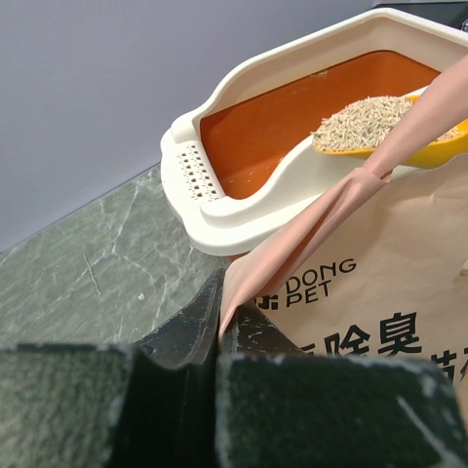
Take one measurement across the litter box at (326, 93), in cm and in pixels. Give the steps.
Physical size ~ 37.9 cm
Endpoints: (175, 212), (422, 18)
Size in the image = sqrt((422 - 175)**2 + (212 - 18)**2) = 314 px
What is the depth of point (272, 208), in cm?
37.1
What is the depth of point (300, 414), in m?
0.031
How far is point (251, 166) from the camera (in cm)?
60.9
